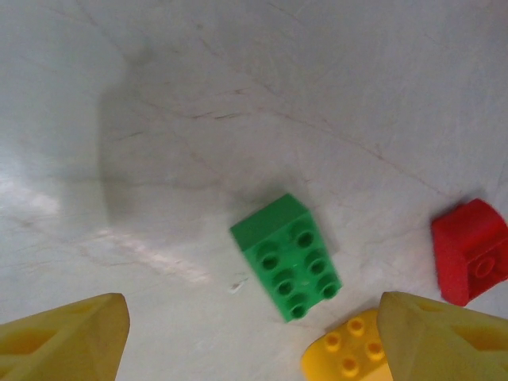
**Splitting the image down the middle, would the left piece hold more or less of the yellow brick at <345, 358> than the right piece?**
Less

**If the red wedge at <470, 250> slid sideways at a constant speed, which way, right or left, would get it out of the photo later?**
Left

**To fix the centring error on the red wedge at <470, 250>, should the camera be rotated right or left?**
Right

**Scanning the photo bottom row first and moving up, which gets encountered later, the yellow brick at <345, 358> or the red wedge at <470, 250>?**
The red wedge

